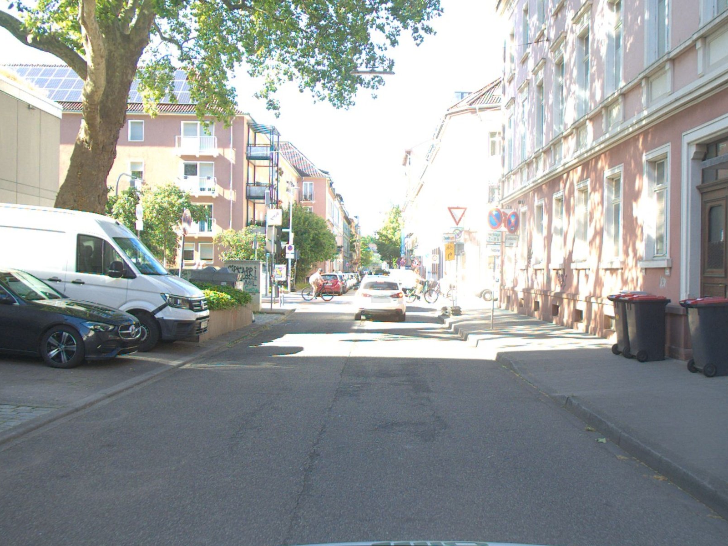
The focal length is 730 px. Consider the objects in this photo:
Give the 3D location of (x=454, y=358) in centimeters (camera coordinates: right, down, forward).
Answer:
(177, 160, 1432)

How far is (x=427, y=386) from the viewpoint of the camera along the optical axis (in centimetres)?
1052

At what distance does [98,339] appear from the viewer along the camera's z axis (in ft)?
38.1

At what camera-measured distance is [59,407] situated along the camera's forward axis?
28.7ft

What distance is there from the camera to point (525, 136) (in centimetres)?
2627

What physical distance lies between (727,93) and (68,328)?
34.8 feet

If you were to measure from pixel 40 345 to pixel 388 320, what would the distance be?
1545cm

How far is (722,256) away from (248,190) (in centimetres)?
4571

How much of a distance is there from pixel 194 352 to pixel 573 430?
9252 millimetres

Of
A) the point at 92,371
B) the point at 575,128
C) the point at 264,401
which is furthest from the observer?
the point at 575,128

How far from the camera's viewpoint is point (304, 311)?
30.4 meters

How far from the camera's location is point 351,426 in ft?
24.8

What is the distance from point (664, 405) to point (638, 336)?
446cm

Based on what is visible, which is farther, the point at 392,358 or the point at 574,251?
the point at 574,251

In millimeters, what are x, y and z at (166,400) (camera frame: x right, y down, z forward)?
(-2473, 1528, 9330)

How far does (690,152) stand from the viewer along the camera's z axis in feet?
39.8

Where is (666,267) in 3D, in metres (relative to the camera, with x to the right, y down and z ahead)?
(5.46, -0.09, 13.04)

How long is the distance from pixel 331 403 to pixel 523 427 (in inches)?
95.8

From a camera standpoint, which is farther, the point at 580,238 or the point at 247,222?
the point at 247,222

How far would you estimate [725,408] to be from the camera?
7798 millimetres

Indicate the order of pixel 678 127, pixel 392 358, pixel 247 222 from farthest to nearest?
pixel 247 222 > pixel 392 358 > pixel 678 127

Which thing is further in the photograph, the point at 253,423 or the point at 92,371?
the point at 92,371

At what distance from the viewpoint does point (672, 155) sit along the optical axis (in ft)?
43.3
